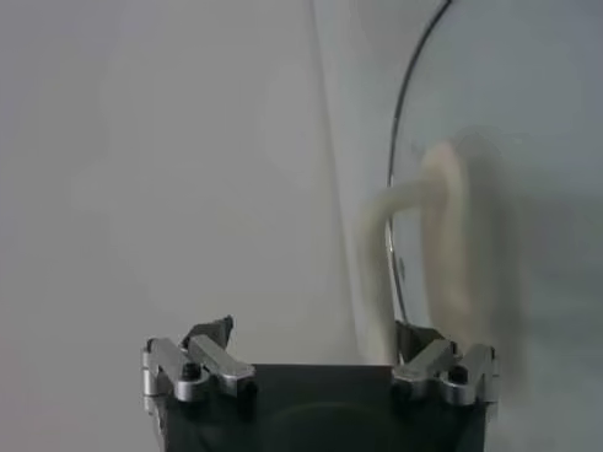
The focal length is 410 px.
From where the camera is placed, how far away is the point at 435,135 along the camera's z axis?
24.0 centimetres

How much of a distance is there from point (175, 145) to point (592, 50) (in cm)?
47.4

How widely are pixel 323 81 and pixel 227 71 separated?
0.405ft

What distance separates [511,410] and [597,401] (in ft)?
0.194

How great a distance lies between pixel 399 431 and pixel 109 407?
1.850 feet

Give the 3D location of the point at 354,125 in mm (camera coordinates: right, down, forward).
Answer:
(54, -102, 413)

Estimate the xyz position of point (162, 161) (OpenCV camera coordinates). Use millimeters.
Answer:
(-181, -84, 525)

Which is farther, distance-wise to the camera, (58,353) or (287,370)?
(58,353)

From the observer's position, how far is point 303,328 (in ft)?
1.862

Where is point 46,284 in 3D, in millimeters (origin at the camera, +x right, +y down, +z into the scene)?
(-344, 78, 536)

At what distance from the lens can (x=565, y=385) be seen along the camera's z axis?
0.166 metres

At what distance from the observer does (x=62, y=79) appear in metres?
0.505

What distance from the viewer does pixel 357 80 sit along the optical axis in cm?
37.4

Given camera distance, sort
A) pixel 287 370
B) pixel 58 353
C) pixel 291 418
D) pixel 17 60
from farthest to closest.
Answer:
pixel 58 353 → pixel 17 60 → pixel 287 370 → pixel 291 418

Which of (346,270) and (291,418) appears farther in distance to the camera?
(346,270)

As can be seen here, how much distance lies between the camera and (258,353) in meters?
0.568

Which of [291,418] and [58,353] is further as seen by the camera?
[58,353]

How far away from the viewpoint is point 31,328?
542 millimetres

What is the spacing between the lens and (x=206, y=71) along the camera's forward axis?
0.515 meters

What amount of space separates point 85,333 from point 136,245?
0.144 metres

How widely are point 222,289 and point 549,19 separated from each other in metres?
0.480

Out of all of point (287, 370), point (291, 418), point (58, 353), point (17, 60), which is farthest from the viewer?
point (58, 353)

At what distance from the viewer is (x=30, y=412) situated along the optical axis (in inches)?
21.94
